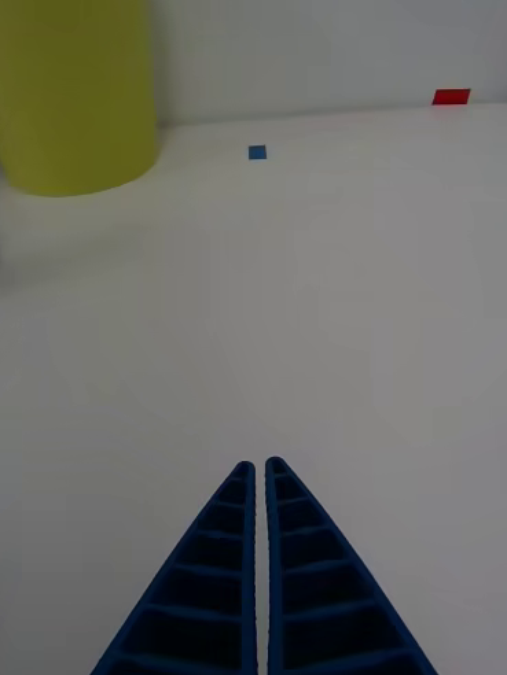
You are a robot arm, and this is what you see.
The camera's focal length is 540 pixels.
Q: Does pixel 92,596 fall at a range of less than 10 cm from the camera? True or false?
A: False.
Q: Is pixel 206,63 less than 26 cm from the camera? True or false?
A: False.
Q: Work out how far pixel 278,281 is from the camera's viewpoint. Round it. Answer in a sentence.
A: It's 39 cm away.
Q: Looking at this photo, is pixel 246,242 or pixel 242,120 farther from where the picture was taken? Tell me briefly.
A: pixel 242,120
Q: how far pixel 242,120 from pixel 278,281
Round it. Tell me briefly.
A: Best guess: 35 cm.
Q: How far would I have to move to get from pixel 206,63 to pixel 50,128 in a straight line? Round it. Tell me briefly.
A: Around 22 cm, point to point.
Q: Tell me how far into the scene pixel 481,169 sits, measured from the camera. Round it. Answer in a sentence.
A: It's roughly 51 cm from the lens.
